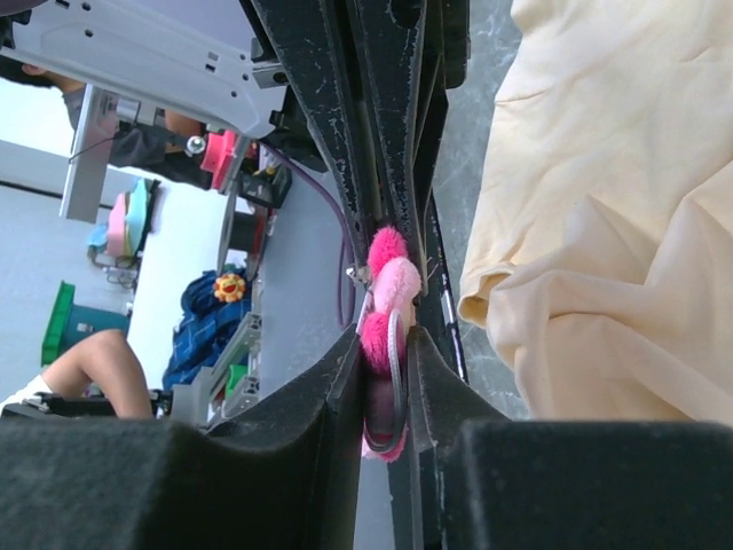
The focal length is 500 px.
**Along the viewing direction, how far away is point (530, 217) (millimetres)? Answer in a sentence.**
The camera is separated from point (530, 217) by 340 mm.

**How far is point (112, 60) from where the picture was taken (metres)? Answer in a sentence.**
The distance from the camera to point (112, 60) is 0.412 m.

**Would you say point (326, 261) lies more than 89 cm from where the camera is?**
no

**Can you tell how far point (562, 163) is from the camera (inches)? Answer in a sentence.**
The distance from the camera to point (562, 163) is 12.7 in.

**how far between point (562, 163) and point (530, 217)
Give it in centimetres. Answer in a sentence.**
The Euclidean distance from point (562, 163) to point (530, 217) measures 4.2 cm.

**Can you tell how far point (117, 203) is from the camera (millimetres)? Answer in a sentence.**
The distance between the lens and point (117, 203) is 3061 mm.

